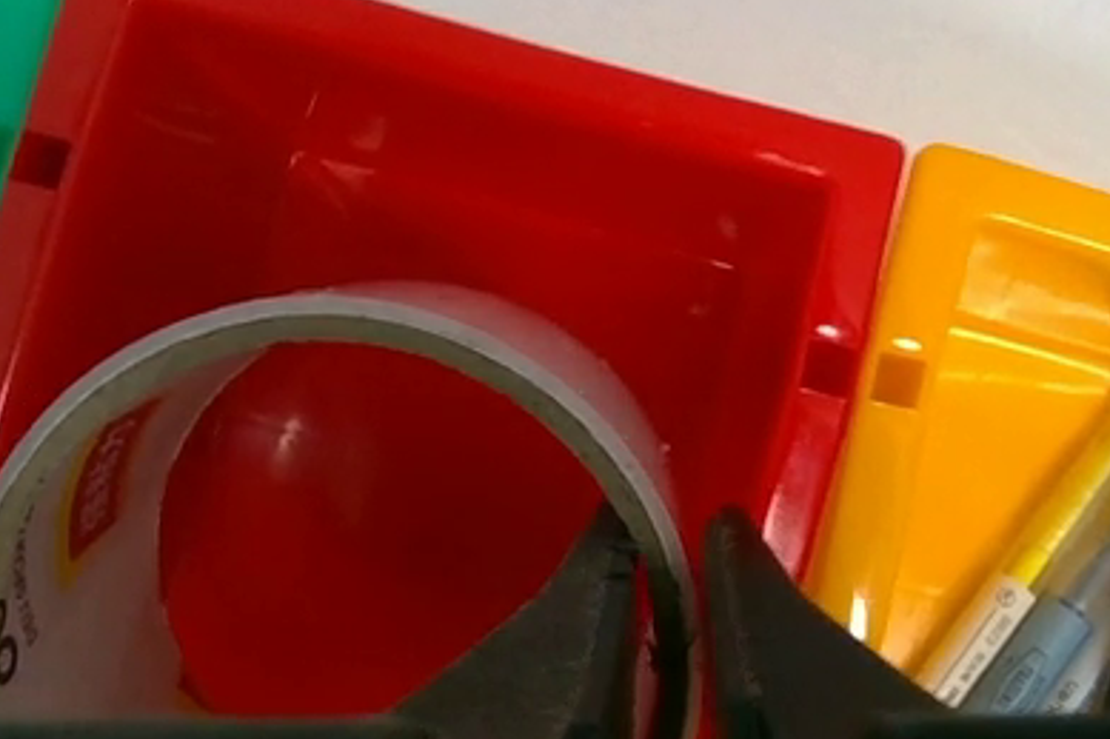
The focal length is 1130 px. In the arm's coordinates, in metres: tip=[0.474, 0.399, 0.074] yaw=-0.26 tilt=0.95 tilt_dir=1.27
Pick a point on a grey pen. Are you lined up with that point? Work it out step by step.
Grey pen: pixel (1017, 689)
Going straight down, the gripper lands at: (669, 531)
Offset right in the picture ≈ 0.070 m
Offset up in the picture ≈ -0.035 m
Picture right, in the arm's axes = (cos(yaw), sin(yaw)) = (cos(-0.26), sin(-0.26)) = (0.966, -0.257)
Picture up, in the arm's axes = (-sin(yaw), cos(yaw)) = (0.257, 0.966)
Move = offset right * picture right + offset up * picture up = 0.070 * (0.966, -0.257) + (-0.035) * (0.257, 0.966) = (0.059, -0.052) m
Target = tip + move = (0.474, 0.399) + (0.059, -0.052) = (0.533, 0.347) m
Length of the move = sqrt(0.059^2 + (-0.052)^2) = 0.079 m
Lined up (within 0.02 m)? 0.079 >= 0.02, so no
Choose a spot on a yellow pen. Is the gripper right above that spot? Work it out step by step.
Yellow pen: pixel (1060, 517)
Going straight down, the gripper lands at: (669, 531)
Offset right in the picture ≈ 0.082 m
Offset up in the picture ≈ -0.002 m
Picture right, in the arm's axes = (cos(yaw), sin(yaw)) = (cos(-0.26), sin(-0.26)) = (0.966, -0.257)
Picture up, in the arm's axes = (-sin(yaw), cos(yaw)) = (0.257, 0.966)
Move = offset right * picture right + offset up * picture up = 0.082 * (0.966, -0.257) + (-0.002) * (0.257, 0.966) = (0.079, -0.023) m
Target = tip + move = (0.474, 0.399) + (0.079, -0.023) = (0.553, 0.376) m
Length of the move = sqrt(0.079^2 + (-0.023)^2) = 0.082 m
Lined up (within 0.02 m)? 0.082 >= 0.02, so no
